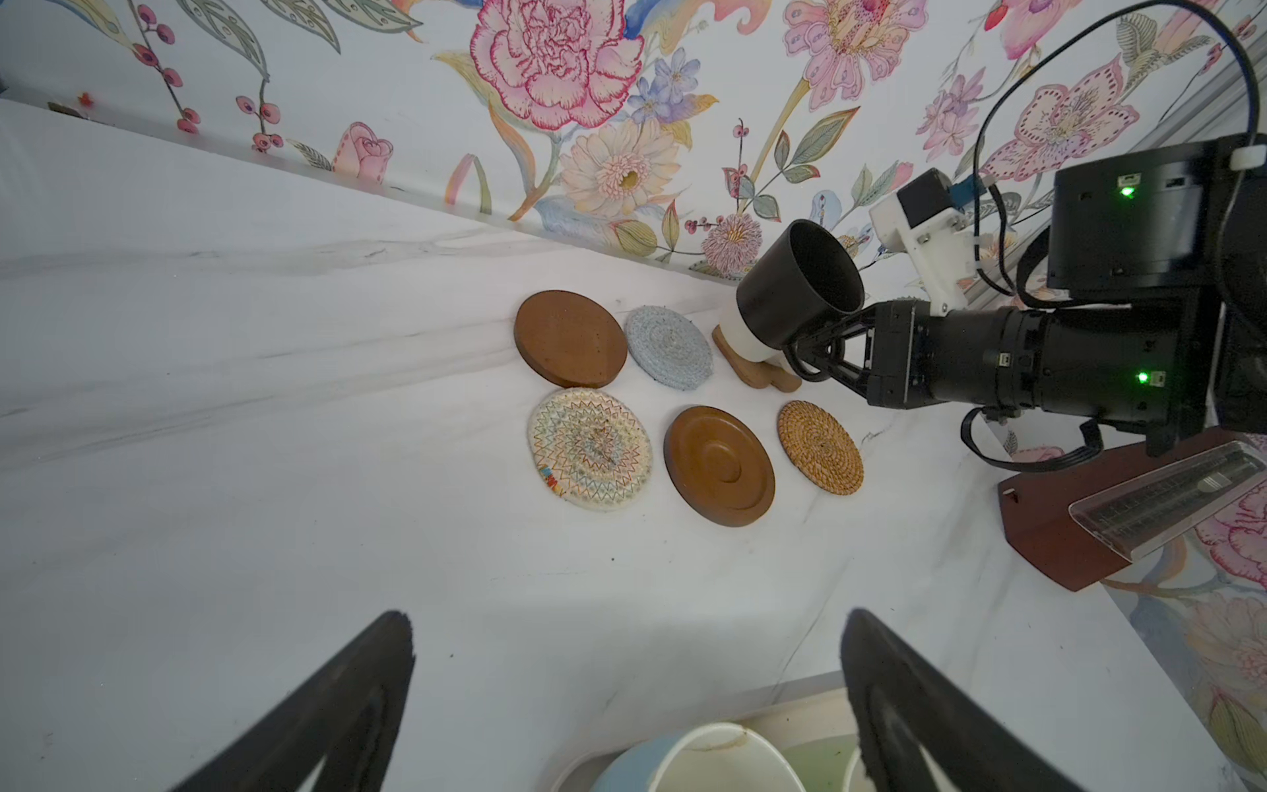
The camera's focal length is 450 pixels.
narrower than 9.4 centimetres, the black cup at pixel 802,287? yes
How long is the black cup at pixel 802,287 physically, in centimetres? I'd put the black cup at pixel 802,287 at 10.4 centimetres.
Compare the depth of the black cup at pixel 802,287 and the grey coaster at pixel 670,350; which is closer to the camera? That would be the black cup.
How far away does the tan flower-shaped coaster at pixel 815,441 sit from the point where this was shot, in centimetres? Looks like 47.3 centimetres.
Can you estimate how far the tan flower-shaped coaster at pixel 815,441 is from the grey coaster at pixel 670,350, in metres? About 0.179 metres apart.
